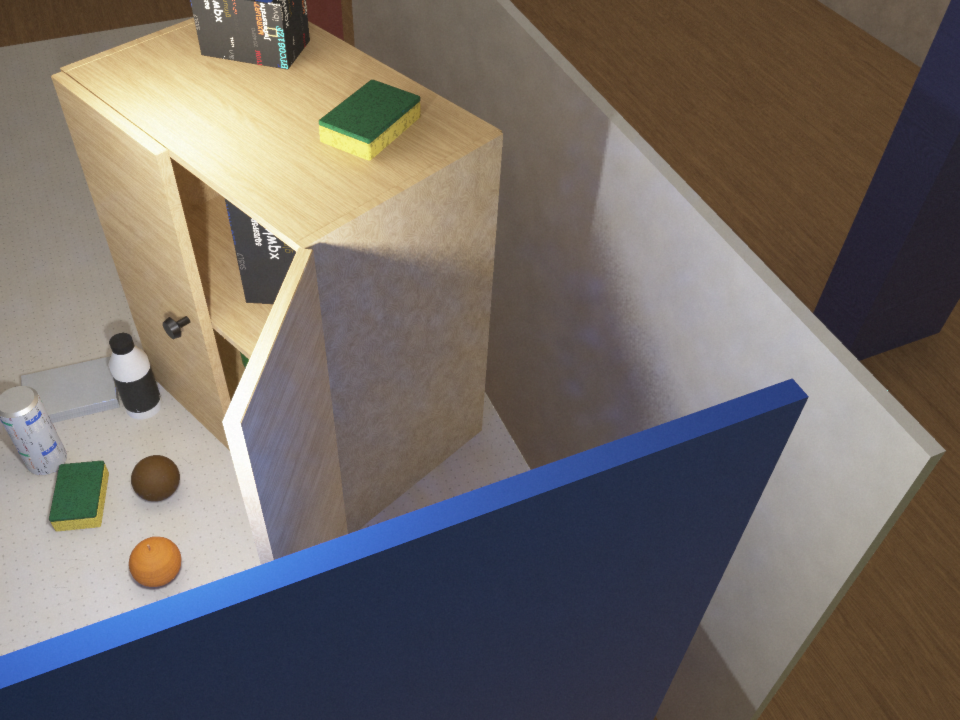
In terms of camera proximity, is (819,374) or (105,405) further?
(105,405)

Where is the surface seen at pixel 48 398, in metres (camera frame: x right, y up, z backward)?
(-0.623, -0.056, -1.306)

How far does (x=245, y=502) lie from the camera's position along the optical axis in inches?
29.95

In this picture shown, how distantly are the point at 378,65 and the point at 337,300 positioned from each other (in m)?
0.313

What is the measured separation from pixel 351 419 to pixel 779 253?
1.989 metres

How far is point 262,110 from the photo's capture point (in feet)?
3.164

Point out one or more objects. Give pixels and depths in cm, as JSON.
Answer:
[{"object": "bottle", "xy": [134, 378], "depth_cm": 125.1}, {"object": "ball", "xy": [155, 478], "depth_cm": 118.0}]

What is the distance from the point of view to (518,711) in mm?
906

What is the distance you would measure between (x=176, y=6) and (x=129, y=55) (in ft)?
9.332

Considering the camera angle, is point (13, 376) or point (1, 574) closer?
point (1, 574)

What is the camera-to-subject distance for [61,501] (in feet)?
3.869

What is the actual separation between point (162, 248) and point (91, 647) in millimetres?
603

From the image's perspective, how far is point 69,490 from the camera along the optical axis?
46.90 inches

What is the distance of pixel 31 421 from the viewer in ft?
3.813

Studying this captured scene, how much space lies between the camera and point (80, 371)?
4.407 ft

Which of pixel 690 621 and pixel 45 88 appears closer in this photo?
pixel 690 621

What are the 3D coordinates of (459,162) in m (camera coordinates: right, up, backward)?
(-0.021, 0.202, -0.923)

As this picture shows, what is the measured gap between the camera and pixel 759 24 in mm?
3659
